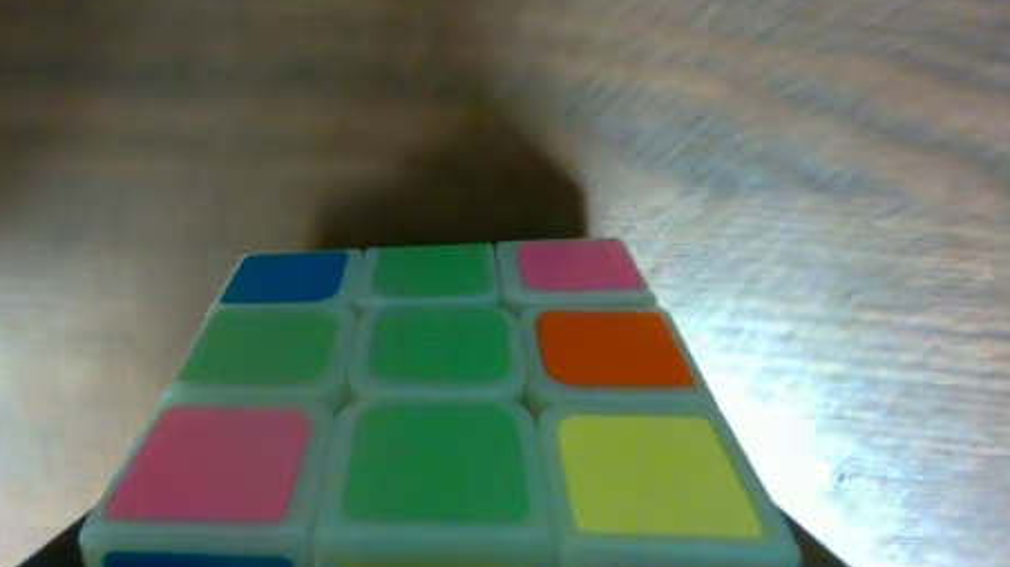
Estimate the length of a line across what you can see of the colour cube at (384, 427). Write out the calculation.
Actual size ~ 5.5 cm
Edges: (150, 427), (727, 427)
Size in pixels = 727 - 150 = 577 px
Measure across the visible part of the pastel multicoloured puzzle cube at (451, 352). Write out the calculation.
Actual size ~ 1.8 cm
Edges: (356, 351), (519, 354)
Size in pixels = sqrt((519 - 356)**2 + (354 - 351)**2) = 163 px
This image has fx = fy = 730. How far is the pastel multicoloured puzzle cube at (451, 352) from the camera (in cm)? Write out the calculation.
Distance from the camera = focal length * actual size / size in pixels = 730 * 1.8 / 163 = 8.1 cm
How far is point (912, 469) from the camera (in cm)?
12.1
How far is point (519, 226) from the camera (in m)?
0.115
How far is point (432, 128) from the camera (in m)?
0.112
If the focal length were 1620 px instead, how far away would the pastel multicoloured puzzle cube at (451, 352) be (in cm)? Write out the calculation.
Distance from the camera = focal length * actual size / size in pixels = 1620 * 1.8 / 163 = 17.9 cm
